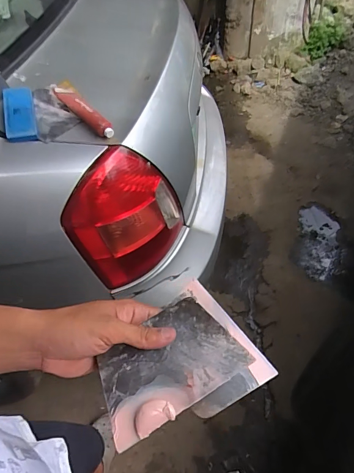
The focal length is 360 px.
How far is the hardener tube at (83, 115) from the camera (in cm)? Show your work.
Edges: (54, 85), (112, 137)
Actual span: about 16.5 cm
Span in pixels = sqrt((112 - 54)^2 + (137 - 85)^2) = 78 px
Distance = focal length * actual span / span in pixels = 360 * 16.5 / 78 = 76.2 cm
